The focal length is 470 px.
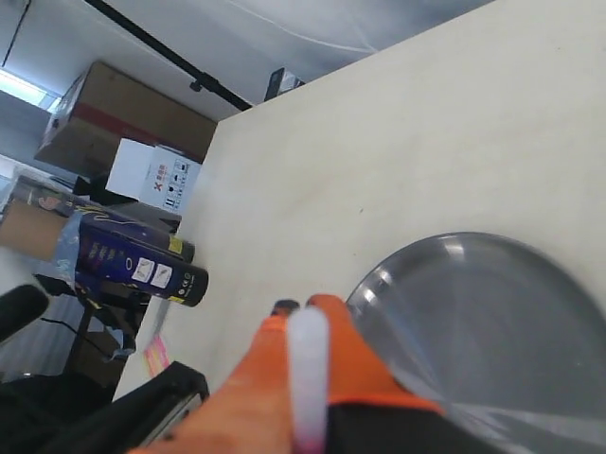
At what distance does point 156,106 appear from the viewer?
5.890ft

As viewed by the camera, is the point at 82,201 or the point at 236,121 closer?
the point at 82,201

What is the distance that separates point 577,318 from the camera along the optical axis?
1.006 ft

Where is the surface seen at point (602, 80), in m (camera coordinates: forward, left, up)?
(0.371, -0.237, 0.099)

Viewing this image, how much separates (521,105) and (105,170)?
1845 mm

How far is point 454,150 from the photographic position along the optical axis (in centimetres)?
45.9

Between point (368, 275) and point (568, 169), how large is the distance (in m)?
0.191

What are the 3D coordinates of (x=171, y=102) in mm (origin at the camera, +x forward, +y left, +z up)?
(1828, 505, 408)

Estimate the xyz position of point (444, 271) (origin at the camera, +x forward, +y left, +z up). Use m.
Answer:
(0.400, -0.122, -0.056)

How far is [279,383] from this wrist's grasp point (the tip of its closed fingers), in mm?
42

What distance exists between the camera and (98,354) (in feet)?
5.533

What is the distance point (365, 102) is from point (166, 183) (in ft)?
3.815

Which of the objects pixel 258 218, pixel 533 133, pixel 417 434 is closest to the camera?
pixel 417 434

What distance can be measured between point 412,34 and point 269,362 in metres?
0.672

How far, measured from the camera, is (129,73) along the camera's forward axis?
174.1 centimetres

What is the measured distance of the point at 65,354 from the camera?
1.595m

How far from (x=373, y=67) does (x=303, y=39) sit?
17.6cm

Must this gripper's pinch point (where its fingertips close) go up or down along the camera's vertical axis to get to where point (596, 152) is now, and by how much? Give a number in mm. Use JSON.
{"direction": "up", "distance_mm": 74}

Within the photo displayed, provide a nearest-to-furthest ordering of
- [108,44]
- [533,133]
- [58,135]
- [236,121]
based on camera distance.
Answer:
[533,133] → [236,121] → [108,44] → [58,135]

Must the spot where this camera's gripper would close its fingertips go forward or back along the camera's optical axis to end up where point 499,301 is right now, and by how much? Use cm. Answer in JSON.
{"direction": "forward", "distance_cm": 23.7}

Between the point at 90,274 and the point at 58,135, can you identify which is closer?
the point at 90,274

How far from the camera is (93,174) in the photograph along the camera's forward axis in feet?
6.644

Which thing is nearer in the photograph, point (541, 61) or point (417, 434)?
point (417, 434)

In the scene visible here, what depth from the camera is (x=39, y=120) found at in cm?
225.8

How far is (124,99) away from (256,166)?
1.153 meters

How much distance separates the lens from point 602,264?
1.043 ft

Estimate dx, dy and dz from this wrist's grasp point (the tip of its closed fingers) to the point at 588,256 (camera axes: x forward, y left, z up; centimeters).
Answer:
(20.7, -19.7, -0.1)
